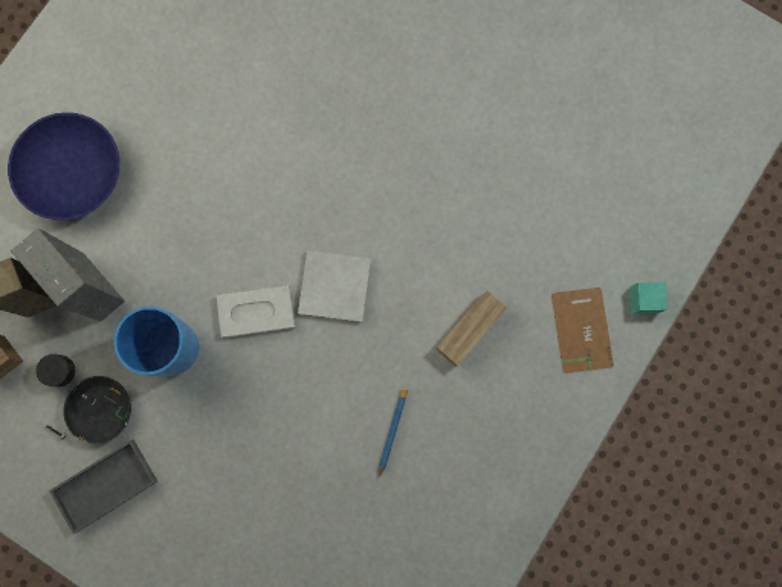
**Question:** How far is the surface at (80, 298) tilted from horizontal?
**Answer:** 89 degrees.

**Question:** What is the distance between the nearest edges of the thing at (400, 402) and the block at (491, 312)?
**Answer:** 2.0 inches.

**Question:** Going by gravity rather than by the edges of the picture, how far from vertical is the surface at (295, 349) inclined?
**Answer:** 90 degrees.

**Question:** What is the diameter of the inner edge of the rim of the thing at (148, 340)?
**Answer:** 2.3 inches.

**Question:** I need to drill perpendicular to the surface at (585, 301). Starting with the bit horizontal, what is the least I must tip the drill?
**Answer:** 90 degrees.

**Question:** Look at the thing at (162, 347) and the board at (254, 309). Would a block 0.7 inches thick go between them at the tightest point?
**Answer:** Yes.

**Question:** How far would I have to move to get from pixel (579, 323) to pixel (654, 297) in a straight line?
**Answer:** 3.2 inches.

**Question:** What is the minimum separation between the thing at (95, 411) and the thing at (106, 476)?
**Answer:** 0.4 inches.

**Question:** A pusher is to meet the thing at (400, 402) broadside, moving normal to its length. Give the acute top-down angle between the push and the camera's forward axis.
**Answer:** 73 degrees.

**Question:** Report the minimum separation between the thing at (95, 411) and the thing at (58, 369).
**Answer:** 0.4 inches.

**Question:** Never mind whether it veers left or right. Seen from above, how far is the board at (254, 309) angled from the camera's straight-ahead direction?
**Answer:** 77 degrees.

